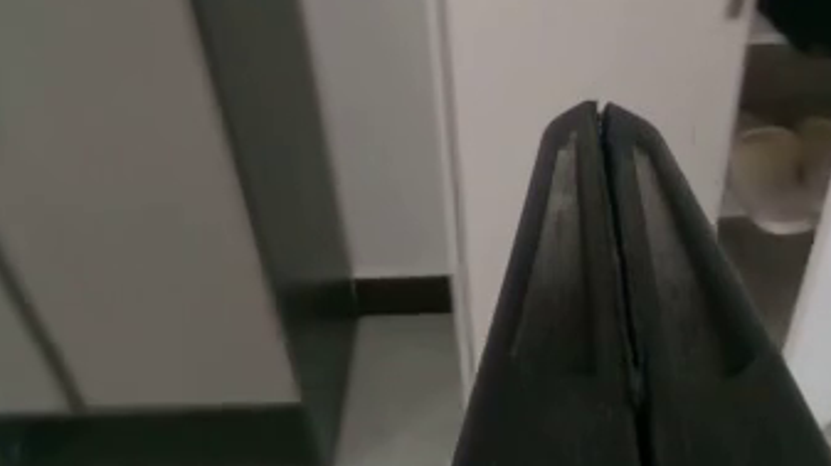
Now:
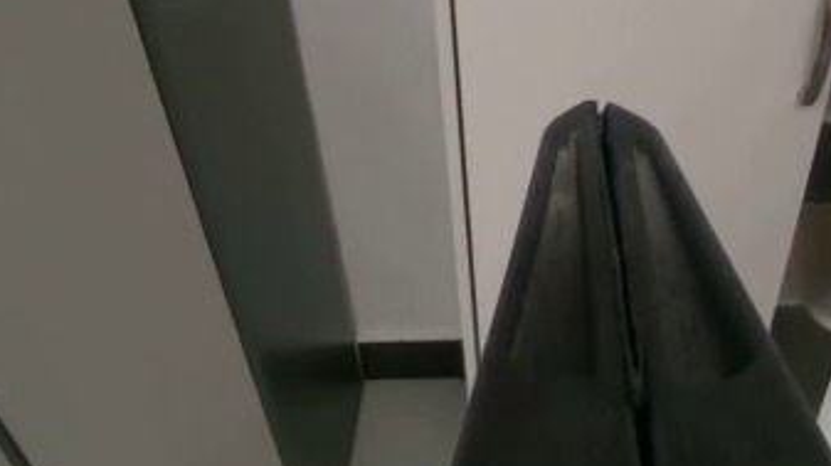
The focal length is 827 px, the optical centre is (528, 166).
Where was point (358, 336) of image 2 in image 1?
[354, 272]
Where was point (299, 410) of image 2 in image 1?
[304, 319]
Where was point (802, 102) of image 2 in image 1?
[727, 15]
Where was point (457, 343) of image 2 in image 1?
[444, 279]
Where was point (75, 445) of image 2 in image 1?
[106, 347]
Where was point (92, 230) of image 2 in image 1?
[130, 138]
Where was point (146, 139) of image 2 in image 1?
[180, 53]
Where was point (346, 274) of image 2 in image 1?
[343, 212]
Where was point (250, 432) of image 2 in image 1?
[262, 332]
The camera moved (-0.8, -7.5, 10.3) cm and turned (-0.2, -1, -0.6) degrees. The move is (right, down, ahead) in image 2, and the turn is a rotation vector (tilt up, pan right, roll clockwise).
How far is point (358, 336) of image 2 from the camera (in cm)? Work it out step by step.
In image 1: (354, 272)
Lens distortion: small
Corrected for the turn = (354, 272) rotated by (0.2, 1, 0.6) degrees = (368, 267)
Parallax in y = 267 - 336 = -69 px
Pixels from centre = 267 - 166 = 101 px
Depth = (focal length × move down - pixels from centre × move ahead) / parallax = (827 × (-7.5) - 101 × 10.3) / (-69) = (-6202.5 - 1040.3) / (-69) = -7242.8 / (-69) = 105.0 cm
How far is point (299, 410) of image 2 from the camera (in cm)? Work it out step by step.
In image 1: (304, 319)
Lens distortion: small
Corrected for the turn = (304, 319) rotated by (0.2, 1, 0.6) degrees = (318, 313)
Parallax in y = 313 - 410 = -97 px
Pixels from centre = 313 - 166 = 147 px
Depth = (focal length × move down - pixels from centre × move ahead) / parallax = (827 × (-7.5) - 147 × 10.3) / (-97) = (-6202.5 - 1514.1) / (-97) = -7716.6 / (-97) = 79.6 cm
